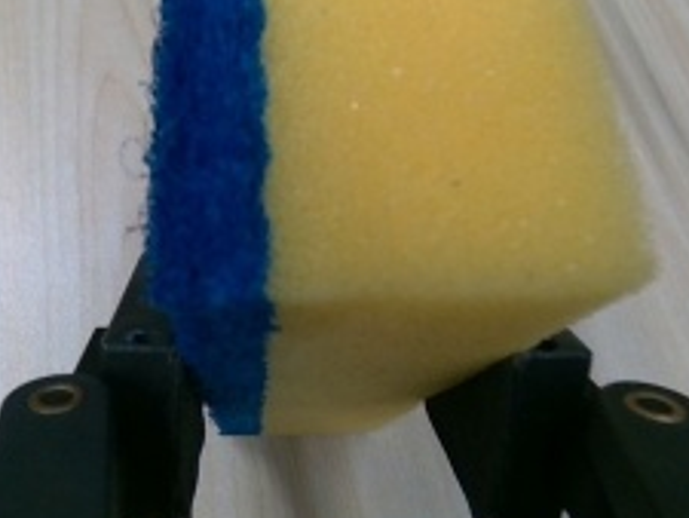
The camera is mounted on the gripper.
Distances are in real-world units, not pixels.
The point at (96, 237) and the point at (381, 231) sit about 132 mm from each other.
From the camera's viewpoint, the farther of the point at (439, 219) and the point at (610, 32) is the point at (610, 32).
Looking through the camera, the point at (96, 237) is about 159 mm away.
The range from the camera to the point at (466, 277) is 45 mm.
